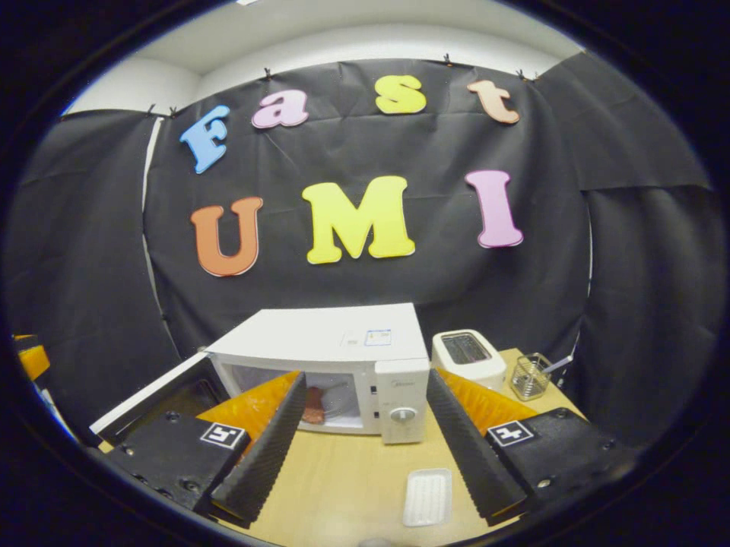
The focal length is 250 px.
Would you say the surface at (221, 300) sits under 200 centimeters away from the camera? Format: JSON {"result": true}
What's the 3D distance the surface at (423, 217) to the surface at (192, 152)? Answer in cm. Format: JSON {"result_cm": 103.6}
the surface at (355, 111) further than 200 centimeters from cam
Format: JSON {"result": false}
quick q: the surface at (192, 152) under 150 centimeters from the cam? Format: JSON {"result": true}
